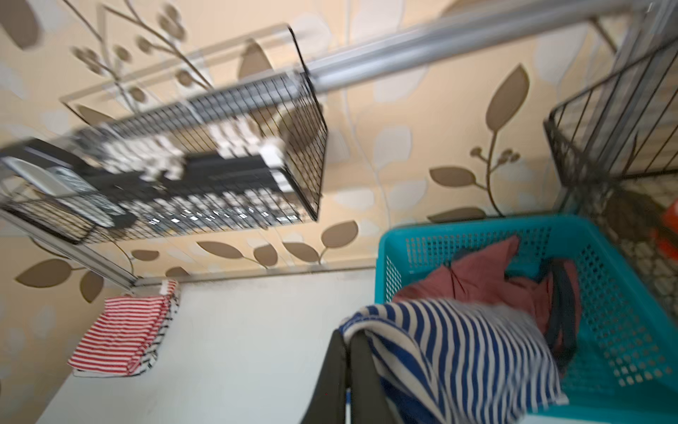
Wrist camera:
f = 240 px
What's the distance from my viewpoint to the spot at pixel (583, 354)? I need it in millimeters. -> ~355 millimeters
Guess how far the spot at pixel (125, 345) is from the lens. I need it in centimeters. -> ~56.3 centimeters
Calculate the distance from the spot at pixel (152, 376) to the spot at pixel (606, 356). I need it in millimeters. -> ~849 millimeters
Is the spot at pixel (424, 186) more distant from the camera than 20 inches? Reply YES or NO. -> NO
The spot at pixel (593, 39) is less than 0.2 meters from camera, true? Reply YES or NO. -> NO
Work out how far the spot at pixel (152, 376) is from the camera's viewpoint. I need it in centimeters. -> ~53.5 centimeters
